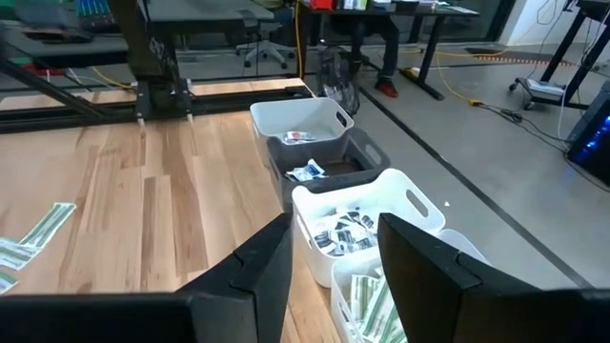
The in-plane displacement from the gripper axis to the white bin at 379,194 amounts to 11.0 cm to the right and 17.1 cm down.
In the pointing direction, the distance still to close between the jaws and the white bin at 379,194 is 39.3 cm.
